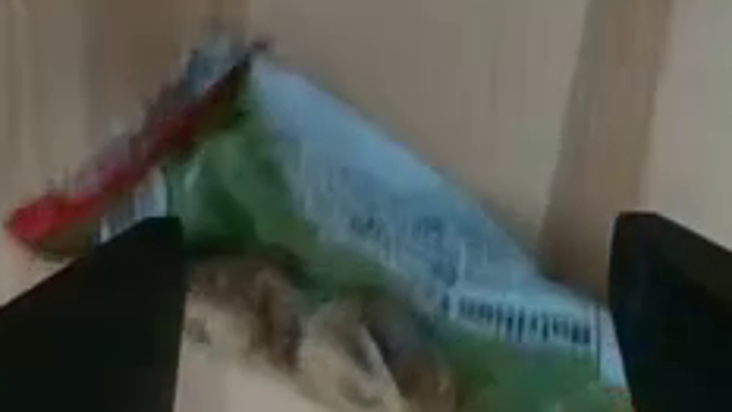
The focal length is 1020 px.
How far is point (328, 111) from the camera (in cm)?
13.3
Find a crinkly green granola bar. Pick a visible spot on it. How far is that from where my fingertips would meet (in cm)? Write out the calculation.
Where the fingertips would meet: pixel (406, 267), depth ~ 11.0 cm
Crinkly green granola bar: pixel (369, 268), depth ~ 12.9 cm
Forward = object depth - fingertip depth = 12.9 - 11.0 = 1.9 cm
Right of the fingertips ~ -0.3 cm
Down from the fingertips ~ 0.4 cm
Distance = sqrt(forward**2 + right**2 + down**2) = sqrt(1.9**2 + (-0.3)**2 + 0.4**2) = 2.0 cm
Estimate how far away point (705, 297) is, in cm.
8.5
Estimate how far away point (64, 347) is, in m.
0.075
